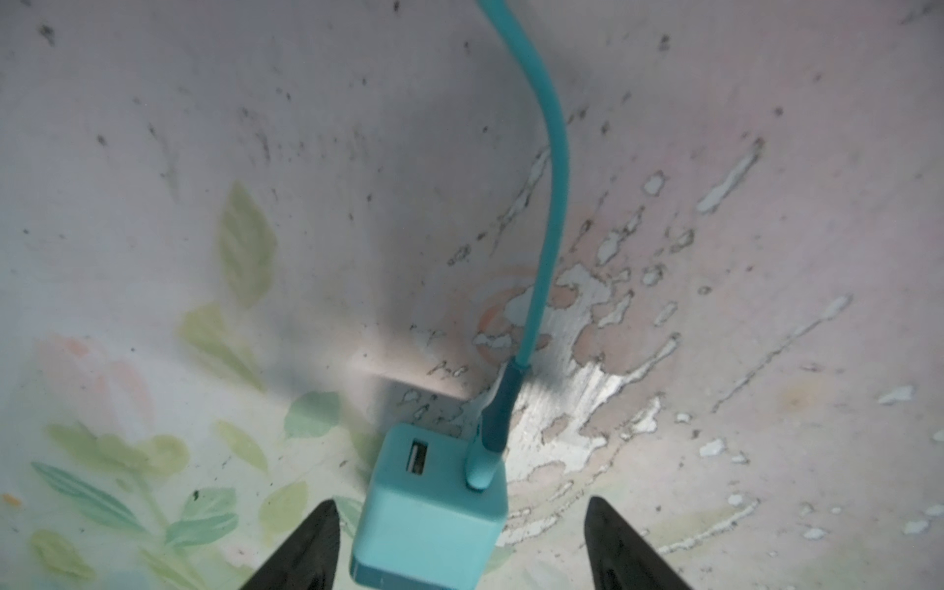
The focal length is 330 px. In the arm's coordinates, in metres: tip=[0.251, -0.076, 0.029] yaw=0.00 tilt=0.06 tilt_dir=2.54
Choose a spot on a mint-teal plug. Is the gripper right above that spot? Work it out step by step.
Mint-teal plug: at (429, 510)
Going straight down, the gripper lands at: (461, 503)
Gap right in the image ≈ -0.008 m
Gap up in the image ≈ 0.006 m (measured in the arm's xy plane; from this camera angle, the point appears below the landing spot)
Image right, in the arm's axes = (cos(yaw), sin(yaw)) = (cos(0.00), sin(0.00)) = (1.000, 0.000)
Image up, in the arm's axes = (-sin(yaw), cos(yaw)) = (0.000, 1.000)
Move = gap right × image right + gap up × image up = -0.008 × (1.000, 0.000) + 0.006 × (0.000, 1.000) = (-0.008, 0.006) m
Target = tip + move = (0.251, -0.076) + (-0.008, 0.006) = (0.243, -0.070) m
Length of the move = √((-0.008)² + 0.006²) = 0.010 m
Lined up (within 0.02 m)? 0.010 < 0.02, so yes
